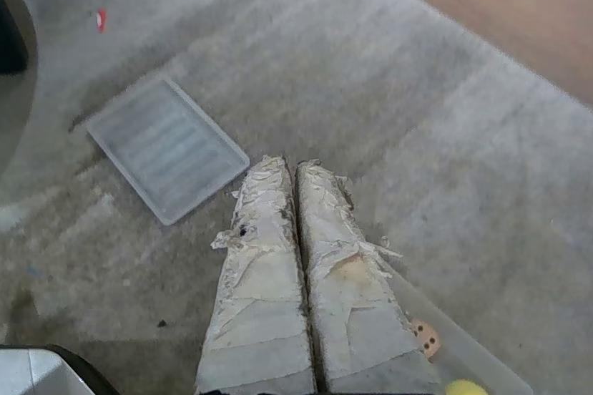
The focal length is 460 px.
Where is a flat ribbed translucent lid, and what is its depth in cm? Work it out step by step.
Location: (169, 147)
Edge pixels: (125, 179), (205, 114)
Apparent size = √((205 - 125)² + (179 - 114)²) = 103 px
Physical size ≈ 18.5 cm
Depth = focal length · physical size / apparent size = 460 · 18.5 / 103 = 82.6 cm
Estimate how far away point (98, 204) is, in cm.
78.0
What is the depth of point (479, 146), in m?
0.784
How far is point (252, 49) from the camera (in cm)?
90.9
